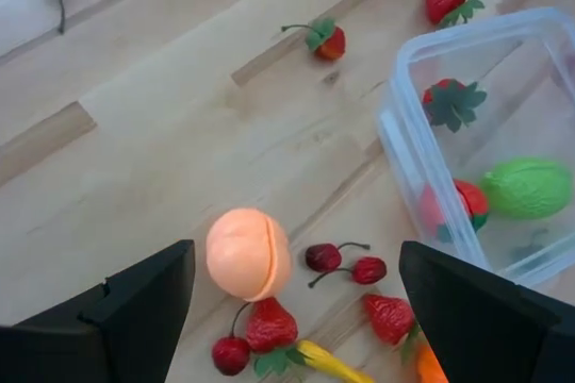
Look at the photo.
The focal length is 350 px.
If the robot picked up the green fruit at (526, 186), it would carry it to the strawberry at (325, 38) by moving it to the left in the frame.
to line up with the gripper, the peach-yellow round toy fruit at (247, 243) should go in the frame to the right.
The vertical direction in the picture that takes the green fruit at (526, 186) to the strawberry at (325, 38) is up.
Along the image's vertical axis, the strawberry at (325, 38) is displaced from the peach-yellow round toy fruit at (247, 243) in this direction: up.
